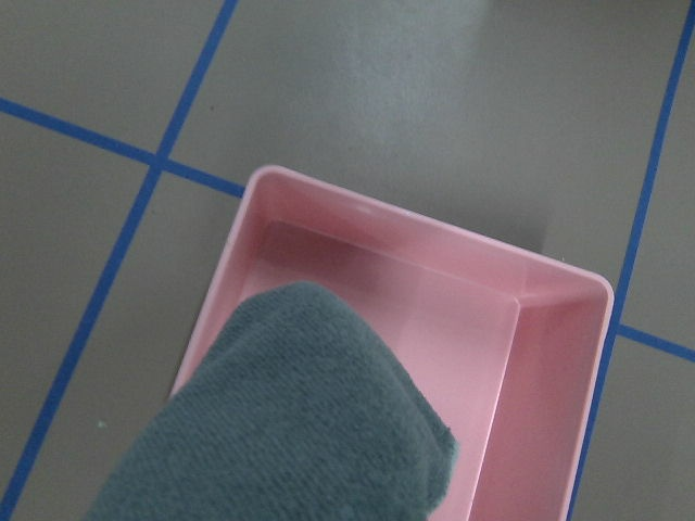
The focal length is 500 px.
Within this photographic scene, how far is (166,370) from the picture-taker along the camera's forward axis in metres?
0.373

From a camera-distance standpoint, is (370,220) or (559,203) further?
(559,203)

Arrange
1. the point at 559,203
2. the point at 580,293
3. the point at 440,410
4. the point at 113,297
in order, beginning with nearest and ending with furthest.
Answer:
the point at 580,293 < the point at 113,297 < the point at 440,410 < the point at 559,203

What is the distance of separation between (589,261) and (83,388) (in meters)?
0.417

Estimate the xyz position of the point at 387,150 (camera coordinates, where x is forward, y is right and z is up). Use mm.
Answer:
(419, 32, 91)

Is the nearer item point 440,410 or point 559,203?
point 440,410

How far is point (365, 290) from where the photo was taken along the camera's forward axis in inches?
15.74

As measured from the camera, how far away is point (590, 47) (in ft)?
1.510

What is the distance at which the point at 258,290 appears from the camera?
0.389 meters

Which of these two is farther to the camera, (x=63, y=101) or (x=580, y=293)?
(x=63, y=101)

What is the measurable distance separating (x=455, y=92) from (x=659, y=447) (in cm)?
34.9

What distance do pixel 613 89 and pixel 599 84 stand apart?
1.4 centimetres

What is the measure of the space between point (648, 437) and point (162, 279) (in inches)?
16.56

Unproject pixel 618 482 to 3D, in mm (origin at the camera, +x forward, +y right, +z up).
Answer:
(415, 224, -186)

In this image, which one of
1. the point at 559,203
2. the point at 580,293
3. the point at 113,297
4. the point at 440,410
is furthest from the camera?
the point at 559,203

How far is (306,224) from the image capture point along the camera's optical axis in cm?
39.4

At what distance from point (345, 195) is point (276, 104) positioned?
128mm

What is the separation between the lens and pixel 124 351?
0.371m

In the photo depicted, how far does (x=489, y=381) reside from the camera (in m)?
0.406

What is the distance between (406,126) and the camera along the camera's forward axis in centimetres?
42.4

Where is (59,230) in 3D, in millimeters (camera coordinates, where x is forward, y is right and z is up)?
(373, -215, 21)

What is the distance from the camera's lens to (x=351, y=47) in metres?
0.424
